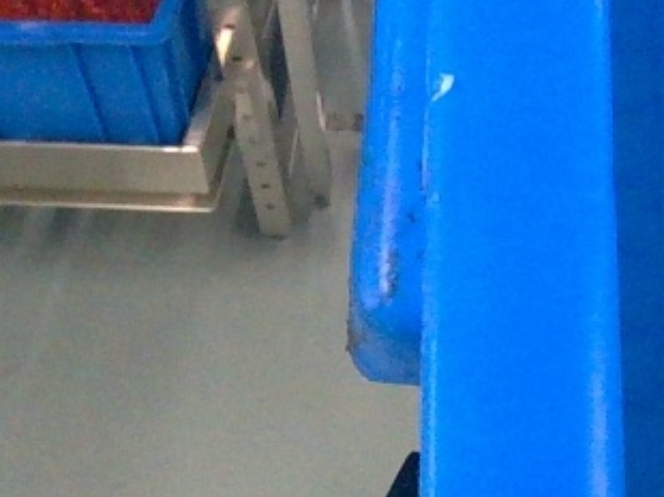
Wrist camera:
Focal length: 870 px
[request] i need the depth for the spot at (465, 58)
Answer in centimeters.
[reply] Around 7.5 cm.
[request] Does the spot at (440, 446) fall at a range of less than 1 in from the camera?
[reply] No.
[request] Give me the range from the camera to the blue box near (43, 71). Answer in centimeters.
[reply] Looks like 105.5 cm.
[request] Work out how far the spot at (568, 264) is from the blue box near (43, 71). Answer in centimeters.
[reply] About 106.8 cm apart.
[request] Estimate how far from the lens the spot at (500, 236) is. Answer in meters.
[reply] The depth is 0.070 m.
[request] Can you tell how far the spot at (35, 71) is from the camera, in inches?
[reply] 41.7 in from the camera.
